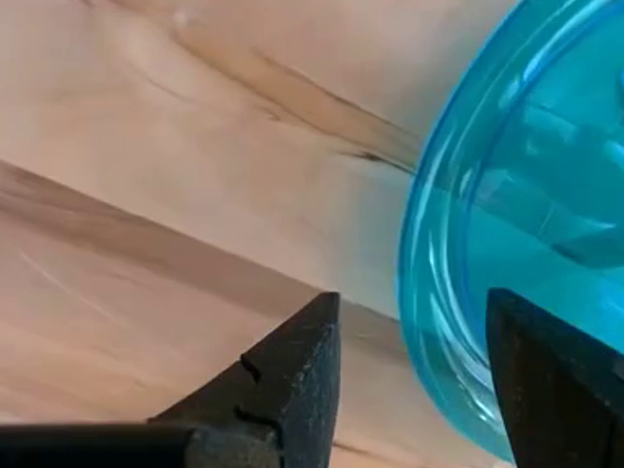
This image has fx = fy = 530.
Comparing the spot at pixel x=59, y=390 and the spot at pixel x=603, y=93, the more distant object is the spot at pixel x=59, y=390.
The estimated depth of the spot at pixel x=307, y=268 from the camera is 151 mm.
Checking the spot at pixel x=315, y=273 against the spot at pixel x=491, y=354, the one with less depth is the spot at pixel x=491, y=354.
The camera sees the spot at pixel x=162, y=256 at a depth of 146 mm.
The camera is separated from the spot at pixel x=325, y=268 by 151 mm.
